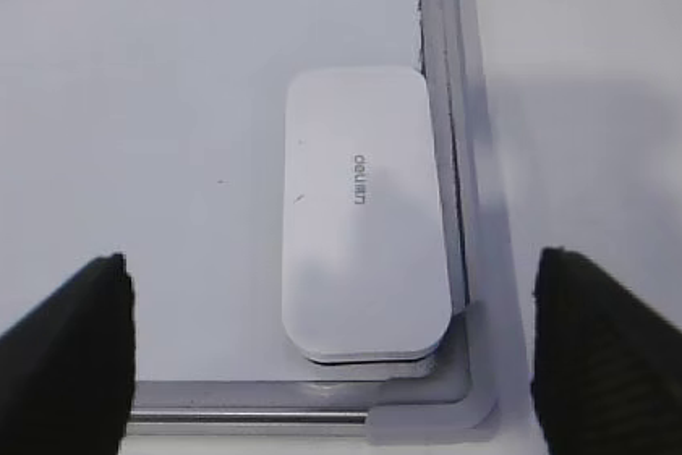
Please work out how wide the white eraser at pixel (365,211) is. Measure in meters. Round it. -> 0.06 m
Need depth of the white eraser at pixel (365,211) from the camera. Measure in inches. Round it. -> 12 in
